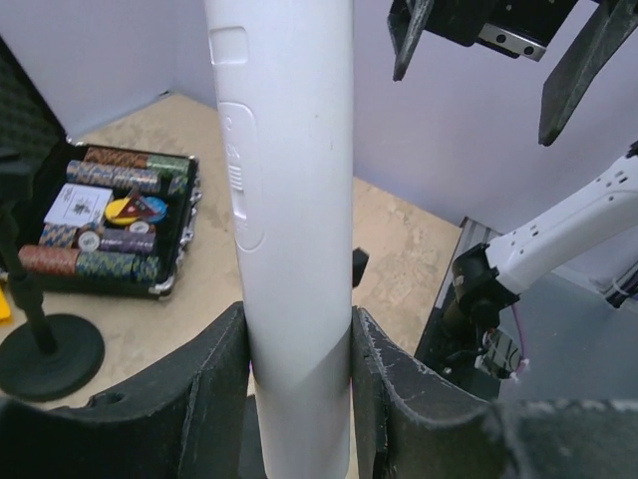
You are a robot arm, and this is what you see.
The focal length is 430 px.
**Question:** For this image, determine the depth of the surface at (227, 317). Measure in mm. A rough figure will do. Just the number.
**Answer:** 126

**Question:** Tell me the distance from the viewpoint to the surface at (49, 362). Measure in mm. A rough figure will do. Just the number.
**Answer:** 475

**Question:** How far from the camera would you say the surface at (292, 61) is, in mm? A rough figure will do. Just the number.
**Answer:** 91

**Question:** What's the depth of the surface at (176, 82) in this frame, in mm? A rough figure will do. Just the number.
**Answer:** 1009

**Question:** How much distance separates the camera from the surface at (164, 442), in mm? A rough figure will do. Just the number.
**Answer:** 62

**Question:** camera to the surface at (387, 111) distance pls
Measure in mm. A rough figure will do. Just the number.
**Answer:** 818

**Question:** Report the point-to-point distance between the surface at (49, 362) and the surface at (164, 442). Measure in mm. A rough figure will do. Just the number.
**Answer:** 511

